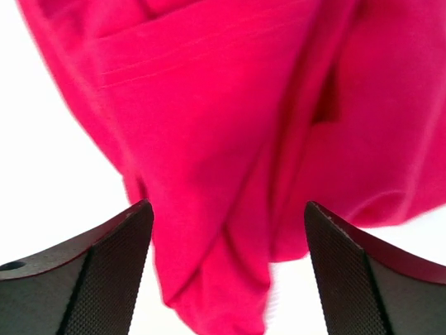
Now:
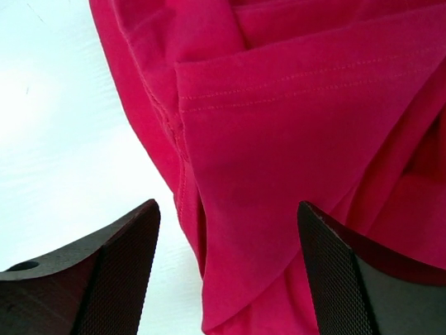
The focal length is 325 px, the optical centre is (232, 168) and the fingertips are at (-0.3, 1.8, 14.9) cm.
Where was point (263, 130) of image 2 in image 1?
[178, 95]
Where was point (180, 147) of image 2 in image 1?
[113, 125]
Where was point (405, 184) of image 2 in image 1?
[317, 132]
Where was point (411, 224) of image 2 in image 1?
[324, 167]
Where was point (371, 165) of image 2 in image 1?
[282, 118]
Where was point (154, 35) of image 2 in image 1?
[73, 22]
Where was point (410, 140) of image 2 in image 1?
[312, 90]
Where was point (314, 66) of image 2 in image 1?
[207, 29]
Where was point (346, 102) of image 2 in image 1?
[241, 59]
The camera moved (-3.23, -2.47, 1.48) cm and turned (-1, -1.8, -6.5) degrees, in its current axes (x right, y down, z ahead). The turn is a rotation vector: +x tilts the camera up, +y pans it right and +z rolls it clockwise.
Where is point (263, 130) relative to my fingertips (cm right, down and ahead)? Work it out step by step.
Same point in image 1: (178, 95)
Lens distortion: small
Without the rotation = (178, 95) rotated by (1, 1.8, 6.5) degrees = (197, 84)
Parallax in x = 197 - 263 = -66 px
Pixels from centre = 197 - 232 = -35 px
Depth = (focal length * move right - pixels from centre * move ahead) / parallax = (325 * (-3.23) - (-35) * 1.48) / (-66) = (-1049.75 - (-51.8)) / (-66) = -997.95 / (-66) = 15.1 cm
Right of the camera = (x - centre x) * depth / focal length = (263 - 232) * 15.1 / 325 = 1.4 cm
Down from the camera = (y - centre y) * depth / focal length = (130 - 168) * 15.1 / 325 = -1.8 cm
Offset = (right, down, depth) - fingertips = (1.4, -1.8, 15.1) - (-0.3, 1.8, 14.9) = (1.7, -3.6, 0.2) cm
Would the fingertips close on that exact spot? no
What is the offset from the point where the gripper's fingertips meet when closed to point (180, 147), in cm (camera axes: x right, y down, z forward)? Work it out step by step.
Same point in image 1: (113, 125)
Lens distortion: small
Without the rotation = (113, 125) rotated by (1, 1.8, 6.5) degrees = (130, 107)
Parallax in x = 130 - 180 = -50 px
Pixels from centre = 130 - 232 = -102 px
Depth = (focal length * move right - pixels from centre * move ahead) / parallax = (325 * (-3.23) - (-102) * 1.48) / (-50) = (-1049.75 - (-150.96)) / (-50) = -898.79 / (-50) = 18.0 cm
Right of the camera = (x - centre x) * depth / focal length = (180 - 232) * 18.0 / 325 = -2.9 cm
Down from the camera = (y - centre y) * depth / focal length = (147 - 168) * 18.0 / 325 = -1.2 cm
Offset = (right, down, depth) - fingertips = (-2.9, -1.2, 18.0) - (-0.3, 1.8, 14.9) = (-2.6, -3.0, 3.1) cm
Would the fingertips close on that exact spot? no
